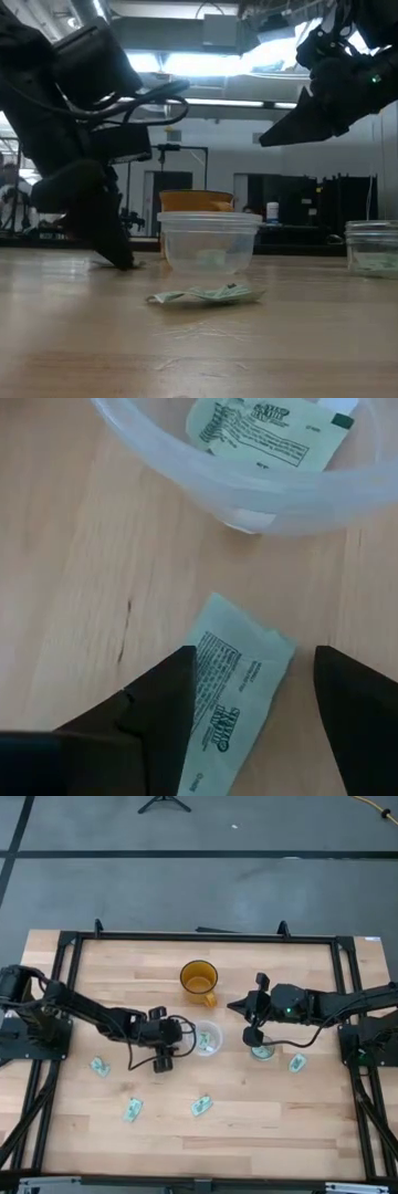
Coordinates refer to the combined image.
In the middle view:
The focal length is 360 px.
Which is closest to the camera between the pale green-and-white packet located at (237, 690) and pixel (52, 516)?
pale green-and-white packet located at (237, 690)

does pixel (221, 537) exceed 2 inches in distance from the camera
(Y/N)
Y

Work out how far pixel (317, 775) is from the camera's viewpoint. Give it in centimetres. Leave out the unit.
9.8

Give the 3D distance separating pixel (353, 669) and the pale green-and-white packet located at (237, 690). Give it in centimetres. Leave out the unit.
3.5

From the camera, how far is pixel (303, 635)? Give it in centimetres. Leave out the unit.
10.7

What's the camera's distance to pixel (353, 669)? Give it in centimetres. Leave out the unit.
8.2

